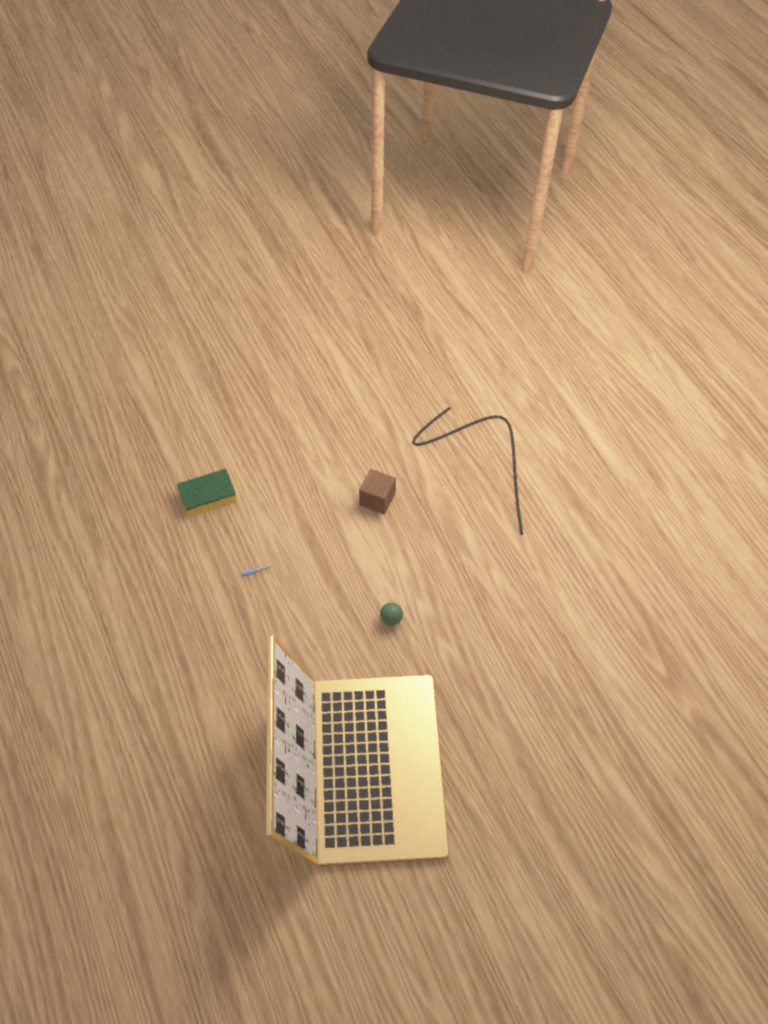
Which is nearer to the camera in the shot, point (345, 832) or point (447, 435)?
point (345, 832)

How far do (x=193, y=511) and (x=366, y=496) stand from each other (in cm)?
33.8

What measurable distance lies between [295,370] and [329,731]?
832 millimetres

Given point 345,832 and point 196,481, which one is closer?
point 345,832

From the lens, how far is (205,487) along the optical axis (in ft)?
6.153

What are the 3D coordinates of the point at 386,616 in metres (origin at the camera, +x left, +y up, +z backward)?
(-0.004, -0.188, -1.720)

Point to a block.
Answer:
(377, 491)

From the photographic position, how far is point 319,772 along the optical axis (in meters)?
1.585

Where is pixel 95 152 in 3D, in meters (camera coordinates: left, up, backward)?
(0.753, 0.939, -2.498)

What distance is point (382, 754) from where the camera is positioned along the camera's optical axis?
160.2cm

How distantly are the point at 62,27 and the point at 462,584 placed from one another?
216.6 centimetres

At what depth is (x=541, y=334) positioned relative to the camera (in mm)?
2161

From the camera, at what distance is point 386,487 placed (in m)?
1.853

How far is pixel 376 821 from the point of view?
154.2 cm

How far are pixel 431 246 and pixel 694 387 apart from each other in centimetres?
71.3

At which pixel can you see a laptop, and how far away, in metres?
(353,766), 1.590 metres

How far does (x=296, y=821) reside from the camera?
1.451 metres

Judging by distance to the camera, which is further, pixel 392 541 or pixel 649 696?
pixel 392 541

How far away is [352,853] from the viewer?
1.513 m
